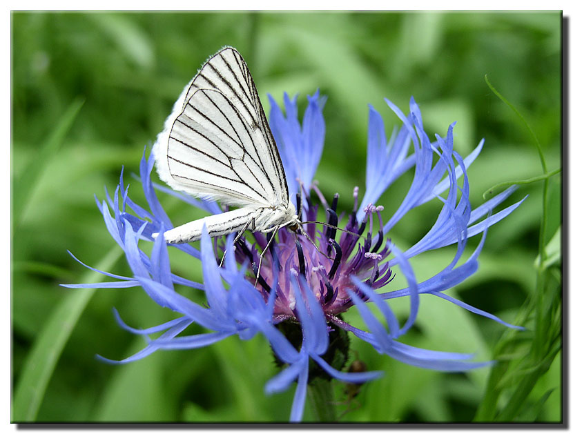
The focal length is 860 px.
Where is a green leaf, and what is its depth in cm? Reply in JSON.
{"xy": [53, 345], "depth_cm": 12.8}
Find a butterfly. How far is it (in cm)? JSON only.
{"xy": [224, 153], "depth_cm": 12.1}
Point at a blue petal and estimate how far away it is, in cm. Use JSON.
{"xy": [212, 276], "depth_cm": 9.7}
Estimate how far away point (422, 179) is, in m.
0.122
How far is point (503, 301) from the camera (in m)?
0.171
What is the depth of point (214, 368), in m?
0.167
